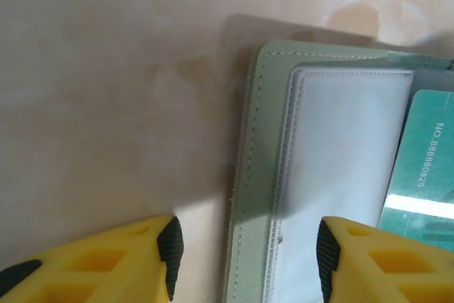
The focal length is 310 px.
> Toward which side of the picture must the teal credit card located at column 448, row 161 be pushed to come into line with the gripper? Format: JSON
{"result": "left"}
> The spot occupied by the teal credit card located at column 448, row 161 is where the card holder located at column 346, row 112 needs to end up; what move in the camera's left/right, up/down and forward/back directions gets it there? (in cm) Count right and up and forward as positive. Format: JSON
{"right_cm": 4.9, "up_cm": -1.9, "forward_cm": 2.2}
